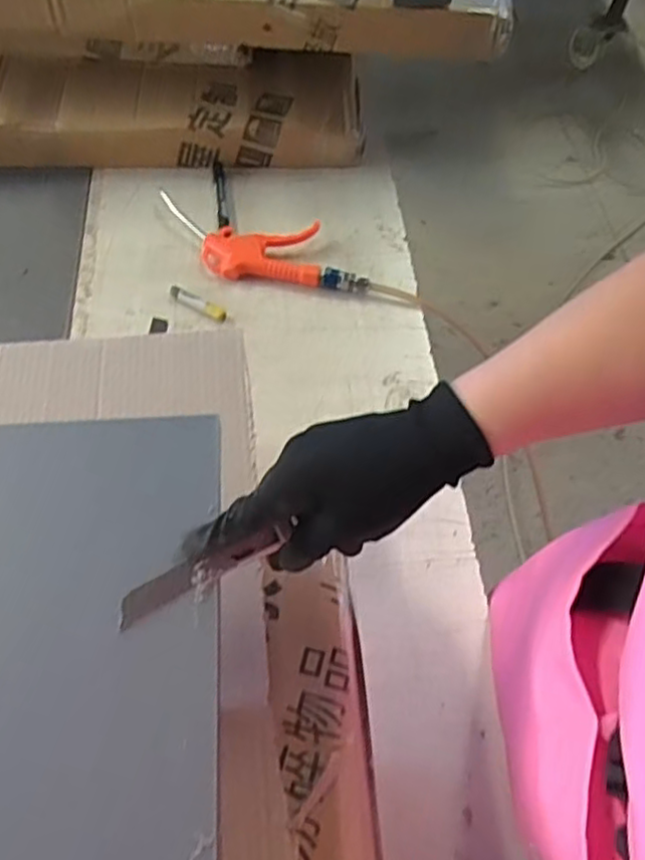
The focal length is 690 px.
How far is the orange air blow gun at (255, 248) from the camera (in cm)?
81.8
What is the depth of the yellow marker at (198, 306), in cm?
77.4
